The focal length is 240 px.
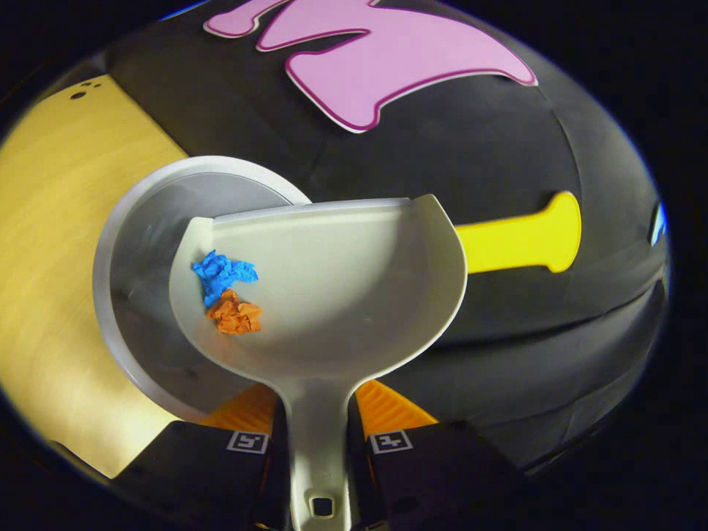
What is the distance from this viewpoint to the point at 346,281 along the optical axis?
16.6 cm

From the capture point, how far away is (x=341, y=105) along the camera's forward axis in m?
0.229

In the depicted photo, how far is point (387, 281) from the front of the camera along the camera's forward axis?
0.168m

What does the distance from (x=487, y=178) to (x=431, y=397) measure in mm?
609

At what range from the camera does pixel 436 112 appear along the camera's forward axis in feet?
0.702

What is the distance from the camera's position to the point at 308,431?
0.259 ft

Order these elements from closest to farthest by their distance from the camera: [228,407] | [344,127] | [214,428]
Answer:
[214,428] → [228,407] → [344,127]

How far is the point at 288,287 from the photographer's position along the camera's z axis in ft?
0.530

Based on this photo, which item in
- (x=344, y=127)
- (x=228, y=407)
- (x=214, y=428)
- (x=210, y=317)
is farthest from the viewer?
(x=344, y=127)

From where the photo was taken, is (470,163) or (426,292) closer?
(426,292)

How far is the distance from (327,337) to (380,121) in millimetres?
278

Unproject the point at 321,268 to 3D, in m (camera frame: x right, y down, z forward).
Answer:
(-0.023, 0.002, 0.168)

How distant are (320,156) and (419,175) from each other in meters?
0.139

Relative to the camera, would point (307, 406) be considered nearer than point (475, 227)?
Yes

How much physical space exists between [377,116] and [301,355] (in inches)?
11.76

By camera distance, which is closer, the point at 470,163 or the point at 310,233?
the point at 310,233

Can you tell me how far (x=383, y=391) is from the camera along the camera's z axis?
0.355ft

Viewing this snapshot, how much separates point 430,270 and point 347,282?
0.200 feet

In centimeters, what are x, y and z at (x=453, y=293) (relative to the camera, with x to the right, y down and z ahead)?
(6.2, 1.9, 13.6)

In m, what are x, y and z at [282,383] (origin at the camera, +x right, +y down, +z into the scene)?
(-0.034, 0.068, 0.102)

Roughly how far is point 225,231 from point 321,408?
0.164 m

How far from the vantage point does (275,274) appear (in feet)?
0.539

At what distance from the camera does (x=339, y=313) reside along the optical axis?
0.516 ft
